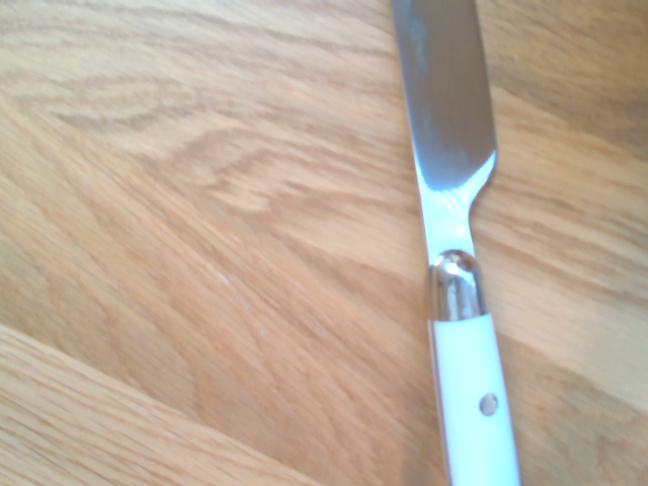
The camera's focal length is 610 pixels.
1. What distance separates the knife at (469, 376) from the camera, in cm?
11.3cm
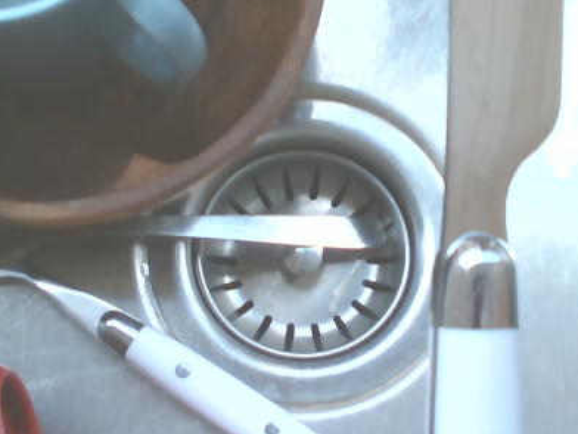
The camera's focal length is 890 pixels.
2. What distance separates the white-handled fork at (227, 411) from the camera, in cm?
29.1cm
